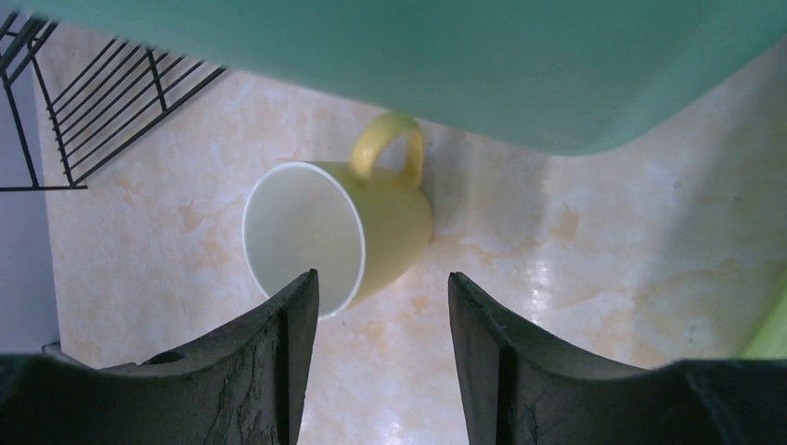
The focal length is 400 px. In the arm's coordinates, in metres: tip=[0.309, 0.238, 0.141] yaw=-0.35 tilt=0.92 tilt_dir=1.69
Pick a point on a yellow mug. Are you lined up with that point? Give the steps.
Yellow mug: at (365, 226)
Where the gripper would land if lowered straight down: (485, 244)
Offset right in the picture ≈ -0.023 m
Offset up in the picture ≈ 0.017 m
Picture right, in the arm's axes = (cos(yaw), sin(yaw)) = (cos(-0.35), sin(-0.35)) = (0.939, -0.343)
Picture up, in the arm's axes = (-sin(yaw), cos(yaw)) = (0.343, 0.939)
Move = offset right * picture right + offset up * picture up = -0.023 * (0.939, -0.343) + 0.017 * (0.343, 0.939) = (-0.016, 0.024) m
Target = tip + move = (0.309, 0.238) + (-0.016, 0.024) = (0.293, 0.262) m
Length of the move = sqrt((-0.016)^2 + 0.024^2) = 0.029 m
Lined up (within 0.02 m)? 0.029 >= 0.02, so no
